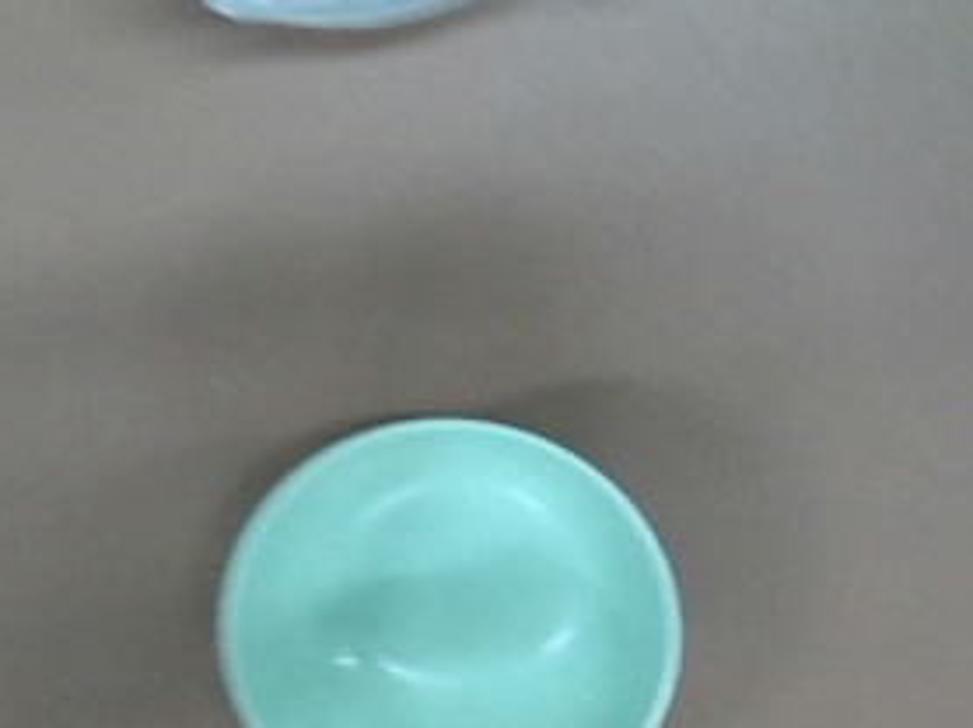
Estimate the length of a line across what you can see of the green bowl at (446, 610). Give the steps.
True span: about 13.7 cm
Edge pixels: (218, 631), (680, 631)
Span in pixels = 680 - 218 = 462 px
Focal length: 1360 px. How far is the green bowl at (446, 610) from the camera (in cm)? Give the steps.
Distance = focal length * true span / span in pixels = 1360 * 13.7 / 462 = 40.3 cm
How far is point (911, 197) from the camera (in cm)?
40.4
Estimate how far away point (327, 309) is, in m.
0.422
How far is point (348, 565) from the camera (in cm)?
43.2
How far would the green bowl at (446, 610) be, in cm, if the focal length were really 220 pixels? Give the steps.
Distance = focal length * true span / span in pixels = 220 * 13.7 / 462 = 6.5 cm
